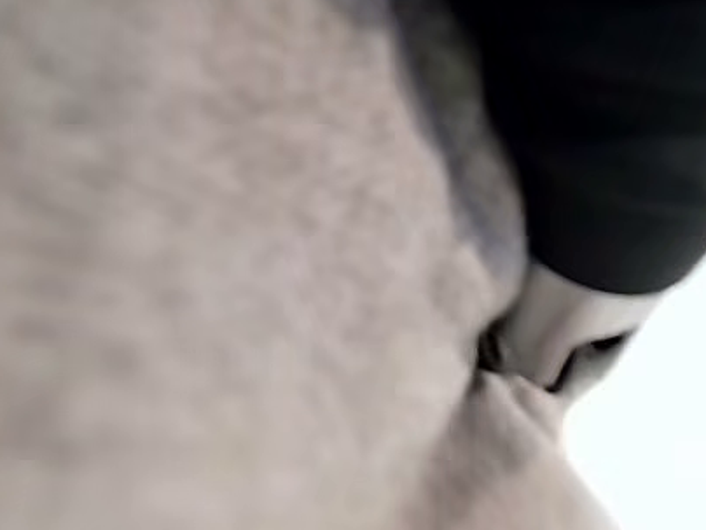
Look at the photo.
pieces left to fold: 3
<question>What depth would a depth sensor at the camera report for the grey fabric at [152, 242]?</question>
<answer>About 7.0 centimetres from the camera.</answer>
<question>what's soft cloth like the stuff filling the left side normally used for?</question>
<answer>Cloth like that is normally used for things like clothing, towels or blankets.</answer>
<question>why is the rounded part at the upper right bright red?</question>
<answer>It's not red, it's black.</answer>
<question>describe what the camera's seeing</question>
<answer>A blurry close-up of greyish-beige cloth, with a black rounded part with a pale end against it on the right and a bright white area at lower right.</answer>
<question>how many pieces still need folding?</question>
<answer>There are 3 pieces left to fold.</answer>
